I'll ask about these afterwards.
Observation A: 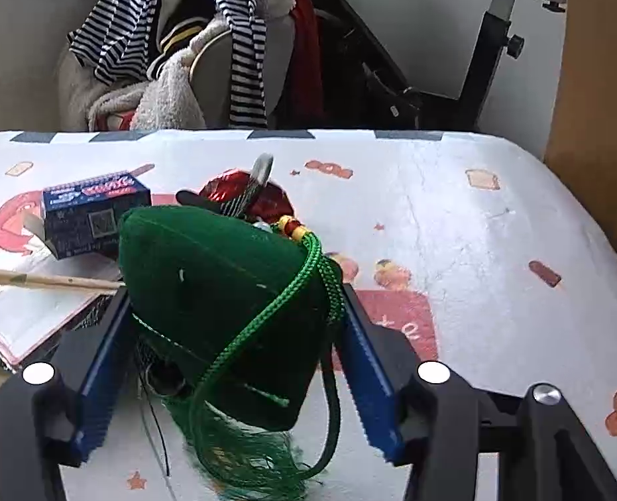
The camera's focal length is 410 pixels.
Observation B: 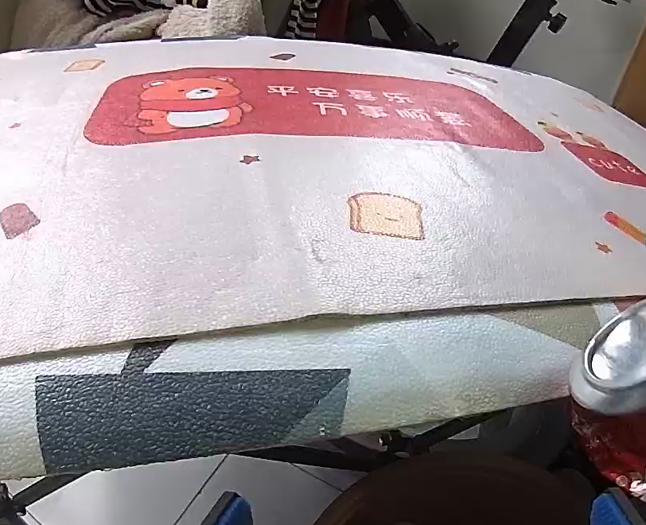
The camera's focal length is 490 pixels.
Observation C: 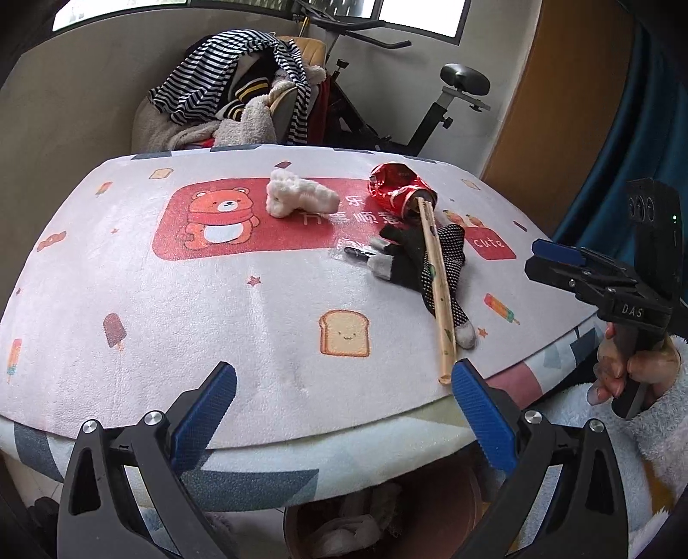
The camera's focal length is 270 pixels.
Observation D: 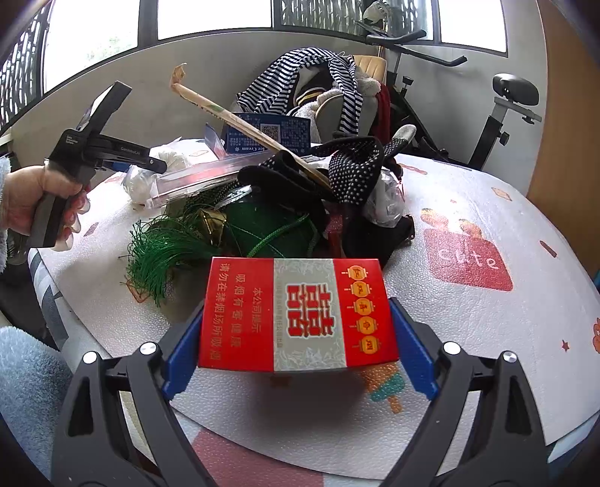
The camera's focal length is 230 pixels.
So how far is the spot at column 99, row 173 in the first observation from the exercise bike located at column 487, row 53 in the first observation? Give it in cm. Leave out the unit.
81.8
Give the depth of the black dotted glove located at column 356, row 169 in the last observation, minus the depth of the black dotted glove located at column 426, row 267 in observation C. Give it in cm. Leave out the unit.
-11.1
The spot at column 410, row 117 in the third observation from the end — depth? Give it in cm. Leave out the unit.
39.6
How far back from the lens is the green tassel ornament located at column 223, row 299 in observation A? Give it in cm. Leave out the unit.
10.2
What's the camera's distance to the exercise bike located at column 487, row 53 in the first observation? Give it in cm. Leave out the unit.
77.6
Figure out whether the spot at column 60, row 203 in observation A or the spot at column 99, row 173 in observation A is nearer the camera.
spot at column 60, row 203 in observation A
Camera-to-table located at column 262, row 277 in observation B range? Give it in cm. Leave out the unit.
20.7
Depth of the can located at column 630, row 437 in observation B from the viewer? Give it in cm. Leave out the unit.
16.1
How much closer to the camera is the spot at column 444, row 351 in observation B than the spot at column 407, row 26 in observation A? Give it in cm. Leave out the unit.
93.8
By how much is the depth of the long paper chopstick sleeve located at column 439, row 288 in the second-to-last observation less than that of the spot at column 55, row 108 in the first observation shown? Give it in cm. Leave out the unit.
74.7
